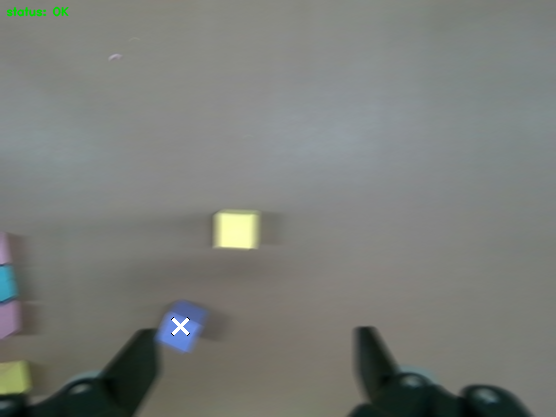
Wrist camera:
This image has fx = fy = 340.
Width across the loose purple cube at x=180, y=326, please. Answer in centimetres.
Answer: 6.1 cm
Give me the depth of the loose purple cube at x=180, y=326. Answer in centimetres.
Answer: 59.0 cm
